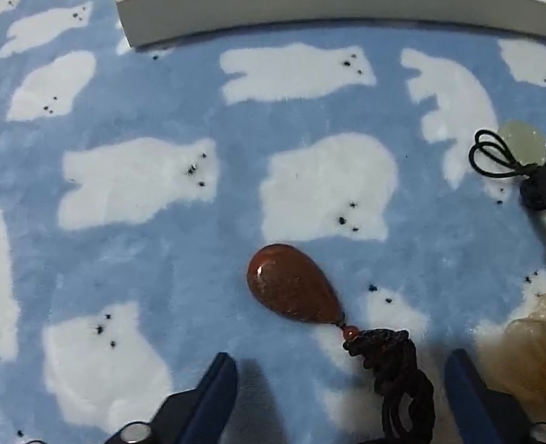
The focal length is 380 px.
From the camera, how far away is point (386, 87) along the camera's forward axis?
178 mm

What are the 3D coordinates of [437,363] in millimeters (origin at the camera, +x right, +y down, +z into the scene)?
(62, 53, 128)

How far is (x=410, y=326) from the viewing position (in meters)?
0.134

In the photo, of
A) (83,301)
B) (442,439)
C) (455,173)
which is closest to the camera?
(442,439)

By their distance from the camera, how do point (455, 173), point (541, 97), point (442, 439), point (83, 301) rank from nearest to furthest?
point (442, 439), point (83, 301), point (455, 173), point (541, 97)

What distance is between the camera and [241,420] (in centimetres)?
12.2

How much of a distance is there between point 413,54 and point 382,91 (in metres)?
0.039

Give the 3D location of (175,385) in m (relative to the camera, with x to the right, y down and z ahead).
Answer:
(-0.037, 0.057, 0.127)

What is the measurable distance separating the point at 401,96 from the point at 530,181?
76 mm

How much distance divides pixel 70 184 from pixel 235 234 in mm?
83

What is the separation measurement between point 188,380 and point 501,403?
4.06 inches

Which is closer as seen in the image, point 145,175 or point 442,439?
point 442,439

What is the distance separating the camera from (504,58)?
0.639ft

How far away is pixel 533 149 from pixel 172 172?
174mm

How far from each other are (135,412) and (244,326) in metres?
0.054

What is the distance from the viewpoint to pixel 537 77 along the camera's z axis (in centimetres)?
19.1

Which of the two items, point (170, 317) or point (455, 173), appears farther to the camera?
point (455, 173)

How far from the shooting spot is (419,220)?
15.0 centimetres

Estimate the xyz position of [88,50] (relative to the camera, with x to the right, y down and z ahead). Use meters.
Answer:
(-0.113, -0.102, 0.192)

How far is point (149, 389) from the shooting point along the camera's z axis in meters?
0.126

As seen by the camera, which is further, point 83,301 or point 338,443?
point 83,301

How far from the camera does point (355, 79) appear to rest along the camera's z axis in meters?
0.180

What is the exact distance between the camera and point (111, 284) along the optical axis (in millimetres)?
141
